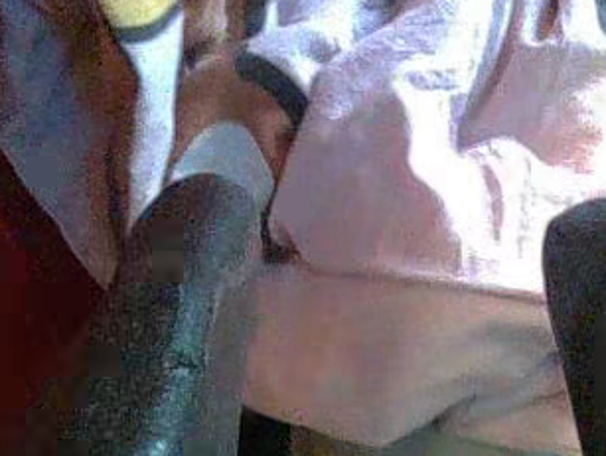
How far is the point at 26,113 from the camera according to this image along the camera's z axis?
252 mm

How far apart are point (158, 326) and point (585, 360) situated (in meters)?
0.050

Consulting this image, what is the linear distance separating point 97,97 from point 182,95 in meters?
0.026

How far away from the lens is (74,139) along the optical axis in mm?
253

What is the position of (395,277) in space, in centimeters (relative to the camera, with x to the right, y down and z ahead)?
(2.7, 1.4, 23.3)

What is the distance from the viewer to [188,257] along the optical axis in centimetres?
8.1

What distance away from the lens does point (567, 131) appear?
0.269 meters

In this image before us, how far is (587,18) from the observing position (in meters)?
0.286

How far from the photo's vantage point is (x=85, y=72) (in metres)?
0.234

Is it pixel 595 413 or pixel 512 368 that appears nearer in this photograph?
pixel 595 413

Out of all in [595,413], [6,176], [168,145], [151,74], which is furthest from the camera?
[6,176]

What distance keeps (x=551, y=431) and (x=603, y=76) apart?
4.97 inches

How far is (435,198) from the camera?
0.234 m

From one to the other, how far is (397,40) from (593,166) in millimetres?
80

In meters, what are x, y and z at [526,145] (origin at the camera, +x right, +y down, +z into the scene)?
(0.076, -0.028, 0.268)

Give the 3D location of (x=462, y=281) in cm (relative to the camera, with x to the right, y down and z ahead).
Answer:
(4.5, 1.5, 22.5)

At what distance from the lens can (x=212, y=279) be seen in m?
0.078

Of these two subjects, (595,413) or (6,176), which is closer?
(595,413)

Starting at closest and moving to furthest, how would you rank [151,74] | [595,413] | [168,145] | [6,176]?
[595,413] < [151,74] < [168,145] < [6,176]

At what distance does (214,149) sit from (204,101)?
1.6cm

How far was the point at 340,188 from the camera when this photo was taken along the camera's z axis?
0.816 ft

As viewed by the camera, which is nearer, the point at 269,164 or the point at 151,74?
the point at 151,74

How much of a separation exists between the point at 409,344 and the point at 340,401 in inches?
1.12
